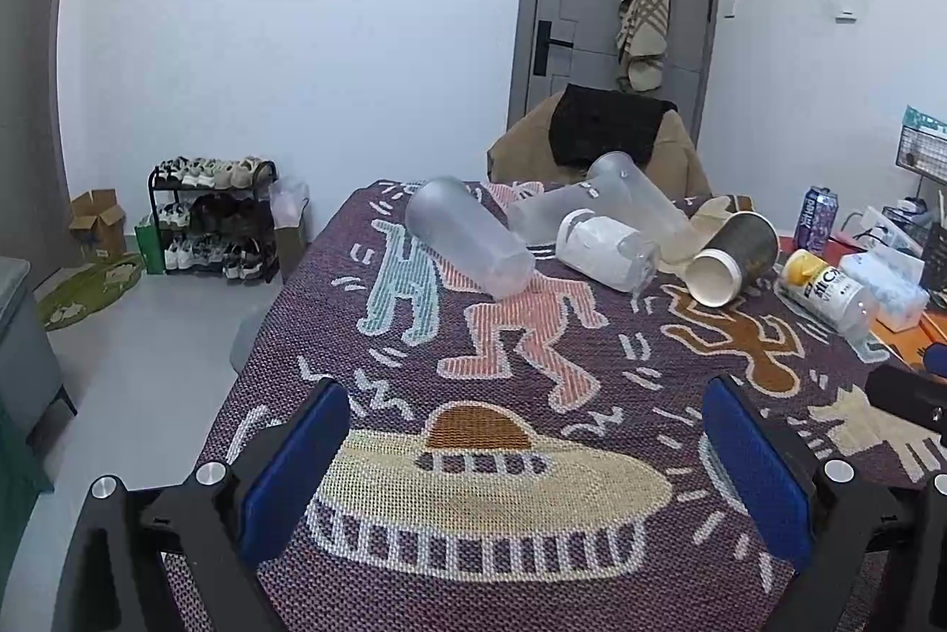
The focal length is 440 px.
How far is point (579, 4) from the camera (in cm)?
163.1
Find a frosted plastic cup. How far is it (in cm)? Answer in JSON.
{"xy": [442, 213], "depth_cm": 46.7}
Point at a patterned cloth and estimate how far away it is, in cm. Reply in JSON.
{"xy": [525, 524], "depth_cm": 21.6}
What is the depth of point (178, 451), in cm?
90.6
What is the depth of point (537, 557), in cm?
19.8
